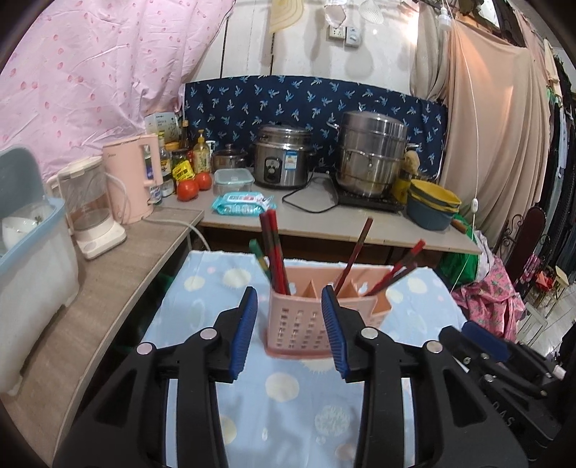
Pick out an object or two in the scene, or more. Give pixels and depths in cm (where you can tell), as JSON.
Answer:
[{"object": "rice cooker", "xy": [284, 157], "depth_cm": 82.3}, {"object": "blue spotted tablecloth", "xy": [274, 396], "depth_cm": 25.3}, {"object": "pink kettle", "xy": [133, 180], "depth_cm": 49.3}, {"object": "back counter", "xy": [324, 220], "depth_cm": 71.0}, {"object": "blender", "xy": [90, 209]}, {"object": "wooden side shelf", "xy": [108, 274], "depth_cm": 34.8}]

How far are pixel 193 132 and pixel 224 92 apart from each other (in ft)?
0.928

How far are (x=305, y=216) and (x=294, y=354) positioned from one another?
0.472 metres

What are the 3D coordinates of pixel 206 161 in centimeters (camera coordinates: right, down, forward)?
(-38.7, -33.7, 95.2)

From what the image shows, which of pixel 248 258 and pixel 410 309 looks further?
pixel 248 258

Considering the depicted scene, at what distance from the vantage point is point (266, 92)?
0.934 meters

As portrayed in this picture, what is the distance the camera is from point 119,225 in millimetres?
463

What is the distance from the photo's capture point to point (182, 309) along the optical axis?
36.4cm

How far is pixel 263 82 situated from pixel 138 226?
876 mm

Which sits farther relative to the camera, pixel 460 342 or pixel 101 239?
pixel 101 239

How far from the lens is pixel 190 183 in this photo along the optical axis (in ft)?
2.448

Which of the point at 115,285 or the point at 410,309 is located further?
the point at 410,309

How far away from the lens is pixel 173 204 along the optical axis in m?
0.721

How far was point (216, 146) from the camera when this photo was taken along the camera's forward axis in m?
1.136

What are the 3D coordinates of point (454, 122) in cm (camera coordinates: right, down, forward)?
(84.7, -56.5, 78.8)

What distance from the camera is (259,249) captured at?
0.697 ft

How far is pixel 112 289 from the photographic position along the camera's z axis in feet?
1.042

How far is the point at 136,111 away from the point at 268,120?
64.7cm
